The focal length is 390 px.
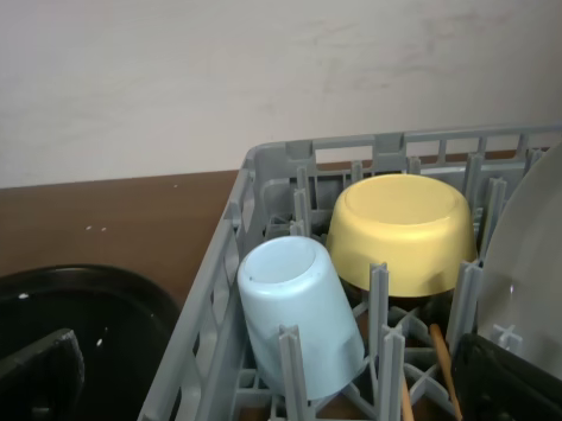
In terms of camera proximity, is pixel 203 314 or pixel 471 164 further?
pixel 471 164

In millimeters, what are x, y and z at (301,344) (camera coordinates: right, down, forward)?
(11, 77, 222)

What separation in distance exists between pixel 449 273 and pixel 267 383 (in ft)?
0.482

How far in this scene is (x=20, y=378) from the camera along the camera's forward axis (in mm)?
69

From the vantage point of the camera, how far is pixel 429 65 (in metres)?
0.552

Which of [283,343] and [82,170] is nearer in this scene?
[283,343]

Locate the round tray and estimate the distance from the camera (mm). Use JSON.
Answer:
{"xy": [4, 318], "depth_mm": 369}

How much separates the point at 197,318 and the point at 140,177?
51.8 centimetres

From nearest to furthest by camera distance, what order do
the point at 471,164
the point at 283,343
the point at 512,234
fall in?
the point at 283,343
the point at 512,234
the point at 471,164

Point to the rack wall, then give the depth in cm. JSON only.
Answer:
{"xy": [265, 158], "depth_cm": 42.6}

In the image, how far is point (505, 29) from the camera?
1.715 feet

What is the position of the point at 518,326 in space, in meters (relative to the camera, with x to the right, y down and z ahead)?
(0.150, 0.074, 0.251)

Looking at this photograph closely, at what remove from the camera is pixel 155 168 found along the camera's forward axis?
665 mm

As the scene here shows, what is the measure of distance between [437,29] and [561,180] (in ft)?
1.227

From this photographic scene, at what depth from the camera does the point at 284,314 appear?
0.714ft

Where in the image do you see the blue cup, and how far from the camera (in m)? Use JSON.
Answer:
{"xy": [294, 312], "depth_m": 0.217}

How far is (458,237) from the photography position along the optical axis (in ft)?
0.901

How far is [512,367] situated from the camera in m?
0.077

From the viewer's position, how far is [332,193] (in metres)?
0.452

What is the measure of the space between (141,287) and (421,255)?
26.5 centimetres
